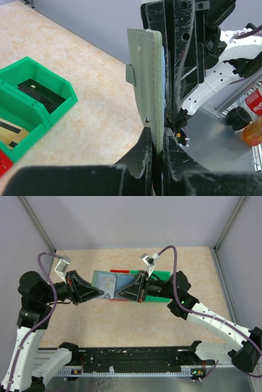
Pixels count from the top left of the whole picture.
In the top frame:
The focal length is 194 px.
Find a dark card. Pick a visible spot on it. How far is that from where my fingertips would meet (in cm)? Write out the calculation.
Where the fingertips would meet: at (158, 132), depth ≈ 14.9 cm
Dark card: at (40, 91), depth ≈ 56.3 cm
Forward = object depth - fingertip depth = 56.3 - 14.9 = 41.4 cm
Right of the fingertips ≈ -34.9 cm
Down from the fingertips ≈ -6.5 cm
Total distance = sqrt(forward^2 + right^2 + down^2) = sqrt(41.4^2 + (-34.9)^2 + (-6.5)^2) = 54.5 cm
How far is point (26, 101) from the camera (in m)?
0.464
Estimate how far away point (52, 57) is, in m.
0.691
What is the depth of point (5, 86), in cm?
45.9
